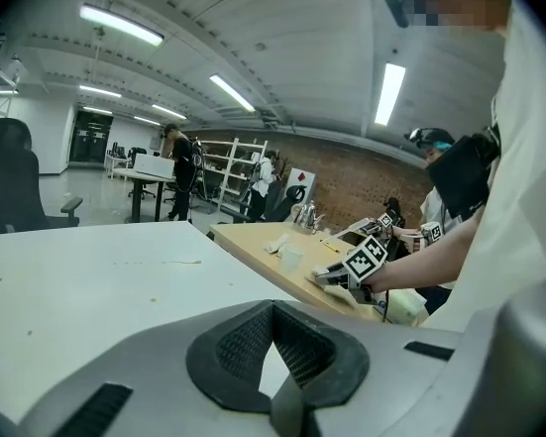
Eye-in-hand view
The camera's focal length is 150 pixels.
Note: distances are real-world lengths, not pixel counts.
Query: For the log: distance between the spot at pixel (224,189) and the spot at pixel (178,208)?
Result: 2.07 metres
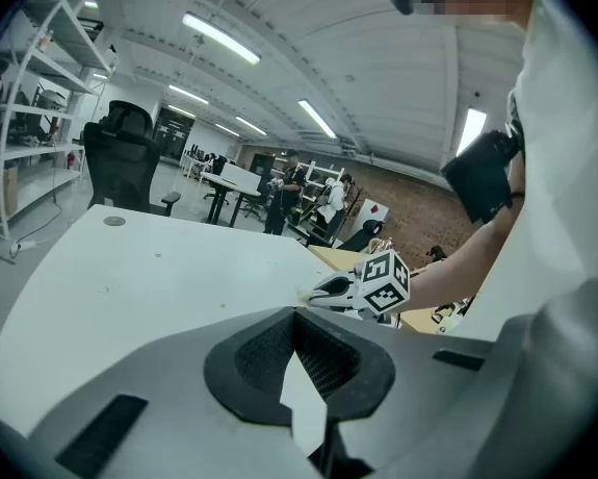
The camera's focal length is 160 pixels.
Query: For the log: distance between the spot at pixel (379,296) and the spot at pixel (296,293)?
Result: 0.20 metres
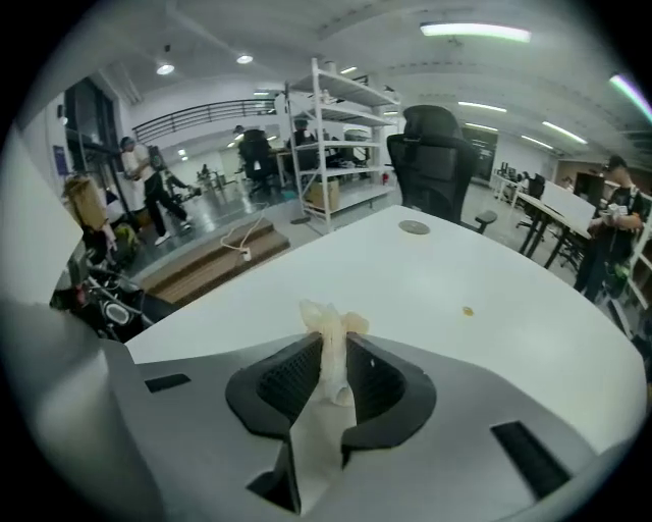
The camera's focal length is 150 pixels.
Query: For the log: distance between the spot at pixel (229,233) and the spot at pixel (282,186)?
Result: 1.85 metres
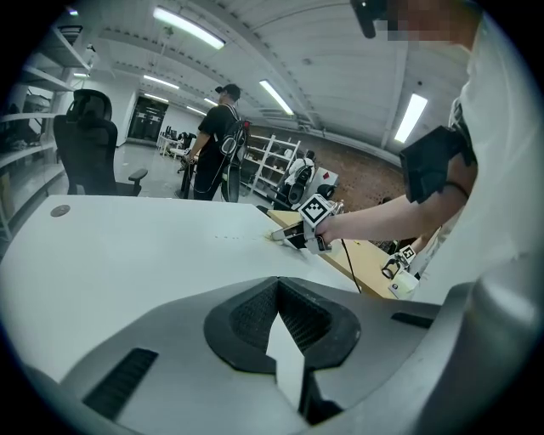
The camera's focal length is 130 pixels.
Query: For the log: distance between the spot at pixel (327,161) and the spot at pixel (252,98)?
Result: 3.09 metres
